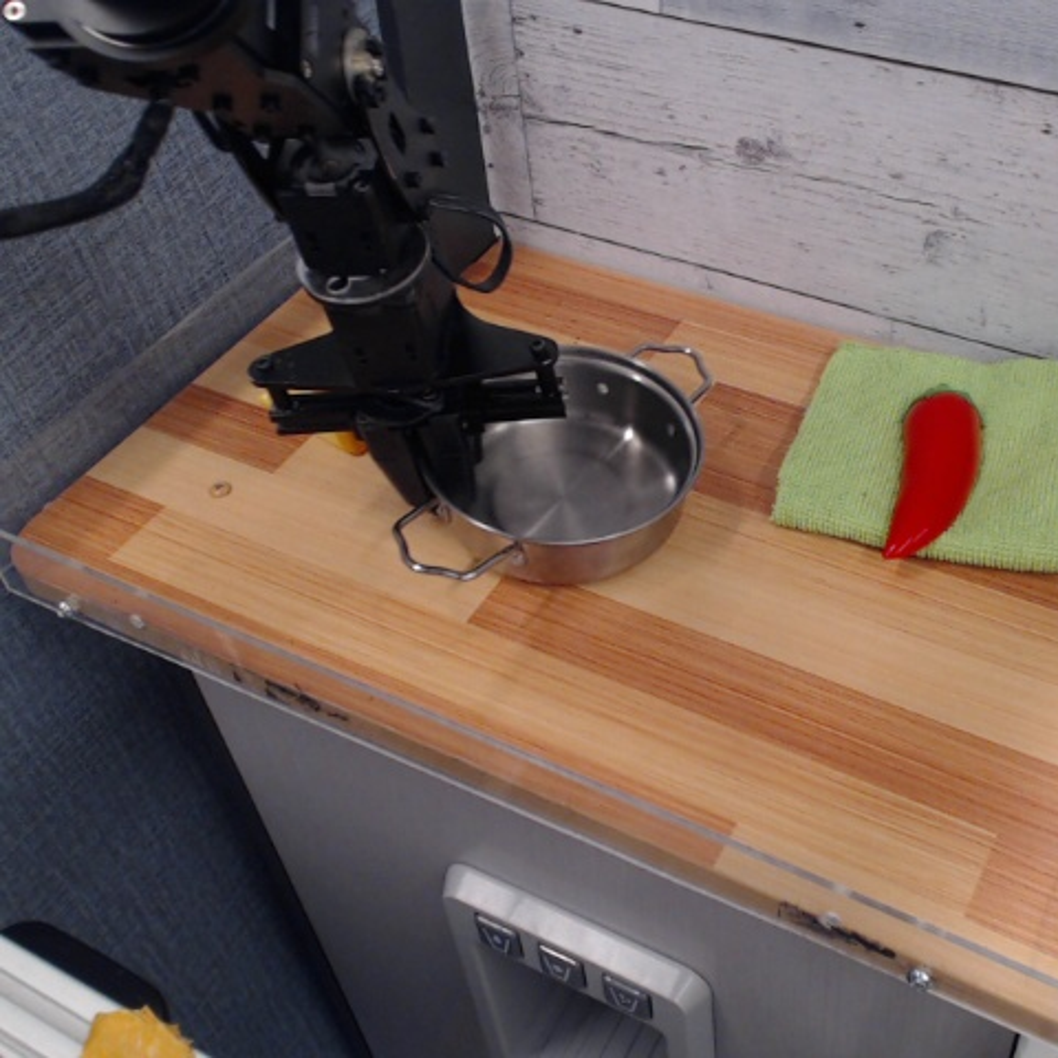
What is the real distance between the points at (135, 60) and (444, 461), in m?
0.202
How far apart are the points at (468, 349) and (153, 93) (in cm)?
14.3
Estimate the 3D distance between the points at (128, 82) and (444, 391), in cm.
15.6
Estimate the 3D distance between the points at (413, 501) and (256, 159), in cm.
14.3
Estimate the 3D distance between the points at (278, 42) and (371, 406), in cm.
15.2
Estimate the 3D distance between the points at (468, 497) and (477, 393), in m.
0.043
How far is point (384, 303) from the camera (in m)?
0.401
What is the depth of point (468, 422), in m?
0.454
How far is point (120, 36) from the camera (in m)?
0.276
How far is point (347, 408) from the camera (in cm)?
45.8
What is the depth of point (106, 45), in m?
0.279
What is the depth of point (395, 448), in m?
0.459
